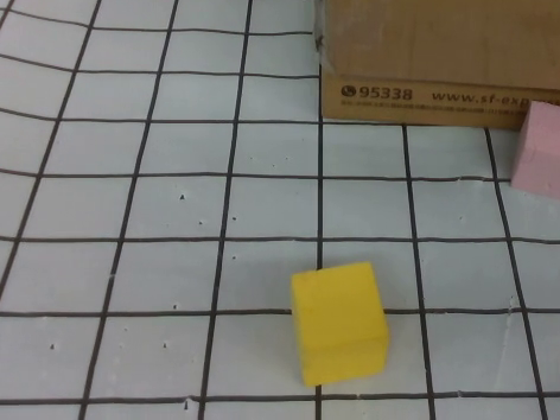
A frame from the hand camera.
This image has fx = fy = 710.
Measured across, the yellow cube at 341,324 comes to 38 mm.
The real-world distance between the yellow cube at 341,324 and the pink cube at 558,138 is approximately 162 mm.
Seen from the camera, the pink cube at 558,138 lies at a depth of 389 mm.
